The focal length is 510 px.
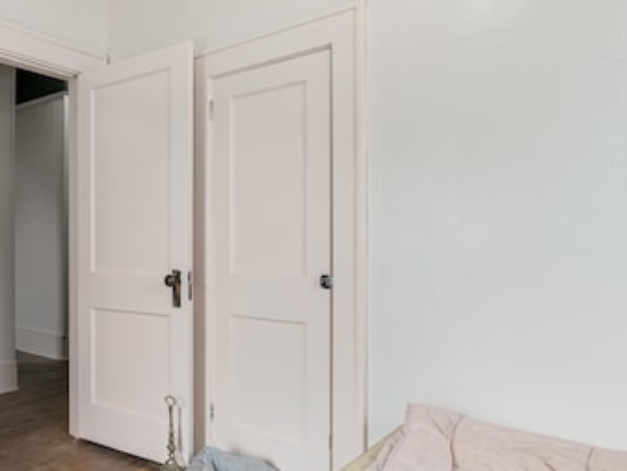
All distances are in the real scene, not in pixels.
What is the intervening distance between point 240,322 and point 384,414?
0.76 metres

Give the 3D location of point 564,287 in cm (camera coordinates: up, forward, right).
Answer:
(-17, 172, 78)

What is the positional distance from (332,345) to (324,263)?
337 millimetres

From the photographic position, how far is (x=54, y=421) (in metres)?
2.93

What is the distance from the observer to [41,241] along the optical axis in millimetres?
4733

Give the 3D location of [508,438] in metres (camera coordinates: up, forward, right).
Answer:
(-0.63, 1.65, 0.59)

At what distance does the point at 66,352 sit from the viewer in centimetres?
455

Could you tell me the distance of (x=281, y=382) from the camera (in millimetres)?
2229

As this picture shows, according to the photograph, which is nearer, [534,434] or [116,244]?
[534,434]

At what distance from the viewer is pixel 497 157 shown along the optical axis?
1825 mm

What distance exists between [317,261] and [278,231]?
0.80 feet

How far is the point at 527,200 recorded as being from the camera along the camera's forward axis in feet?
5.83

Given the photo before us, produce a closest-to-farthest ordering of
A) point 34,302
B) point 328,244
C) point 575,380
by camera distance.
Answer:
1. point 575,380
2. point 328,244
3. point 34,302

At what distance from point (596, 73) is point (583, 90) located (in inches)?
2.2

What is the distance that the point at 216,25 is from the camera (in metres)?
2.45

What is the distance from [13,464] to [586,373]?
99.1 inches

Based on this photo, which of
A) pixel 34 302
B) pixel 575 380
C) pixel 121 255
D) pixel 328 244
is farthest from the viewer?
pixel 34 302

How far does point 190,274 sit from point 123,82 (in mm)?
1093

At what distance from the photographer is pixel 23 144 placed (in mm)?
4832

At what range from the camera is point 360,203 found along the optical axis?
2.04 meters

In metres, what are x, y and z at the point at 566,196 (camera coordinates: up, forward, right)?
(0.12, 1.72, 0.78)

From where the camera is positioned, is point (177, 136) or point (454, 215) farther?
point (177, 136)

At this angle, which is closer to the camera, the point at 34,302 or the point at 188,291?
the point at 188,291
